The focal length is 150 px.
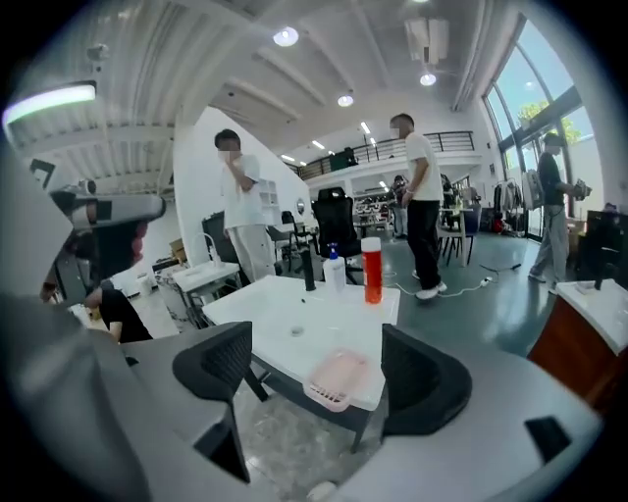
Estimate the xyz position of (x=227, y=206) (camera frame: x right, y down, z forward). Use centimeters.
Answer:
(-71.9, -38.1, 109.0)

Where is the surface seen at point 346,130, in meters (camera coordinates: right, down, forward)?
(1.493, -5.596, 5.593)

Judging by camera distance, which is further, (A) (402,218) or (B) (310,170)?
(B) (310,170)

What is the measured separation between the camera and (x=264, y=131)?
18.548 ft

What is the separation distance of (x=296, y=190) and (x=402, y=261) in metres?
3.823

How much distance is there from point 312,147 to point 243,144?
522.7 centimetres

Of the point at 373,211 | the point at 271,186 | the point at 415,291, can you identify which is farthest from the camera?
the point at 373,211

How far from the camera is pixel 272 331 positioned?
39.0cm

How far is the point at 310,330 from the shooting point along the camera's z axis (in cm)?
38.2

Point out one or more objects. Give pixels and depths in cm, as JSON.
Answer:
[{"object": "pump bottle", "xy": [335, 267], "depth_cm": 49.0}, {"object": "pink dish", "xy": [335, 381], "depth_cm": 21.7}, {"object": "black tap", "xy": [308, 271], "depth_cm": 59.7}, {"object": "red bottle", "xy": [372, 271], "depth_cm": 42.6}]

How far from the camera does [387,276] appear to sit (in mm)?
1693

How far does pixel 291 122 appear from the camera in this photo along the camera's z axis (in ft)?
18.445

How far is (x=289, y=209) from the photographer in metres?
4.169

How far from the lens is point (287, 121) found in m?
5.326

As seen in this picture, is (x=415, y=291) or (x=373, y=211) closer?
(x=415, y=291)

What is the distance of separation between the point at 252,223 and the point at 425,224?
139.1cm

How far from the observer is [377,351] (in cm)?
27.7

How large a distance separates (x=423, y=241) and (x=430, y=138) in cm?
580.6
